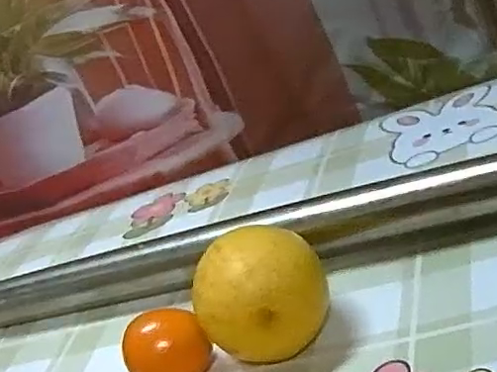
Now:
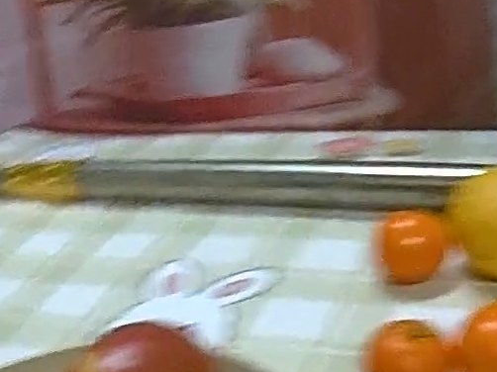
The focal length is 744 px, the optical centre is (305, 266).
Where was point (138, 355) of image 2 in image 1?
out of view
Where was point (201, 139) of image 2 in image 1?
[36, 234]
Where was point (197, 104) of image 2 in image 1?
[52, 183]
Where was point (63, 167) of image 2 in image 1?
out of view
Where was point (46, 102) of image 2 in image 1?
out of view
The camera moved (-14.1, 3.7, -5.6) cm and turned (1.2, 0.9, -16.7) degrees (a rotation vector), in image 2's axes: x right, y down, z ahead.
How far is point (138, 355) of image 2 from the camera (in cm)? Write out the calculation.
Match in image 1: out of view, so can't triangulate
Estimated depth ≈ 26.8 cm
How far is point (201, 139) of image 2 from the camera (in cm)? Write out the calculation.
Match in image 1: (36, 234)
Lens distortion: too large to triangulate
Estimated depth ≈ 68.6 cm
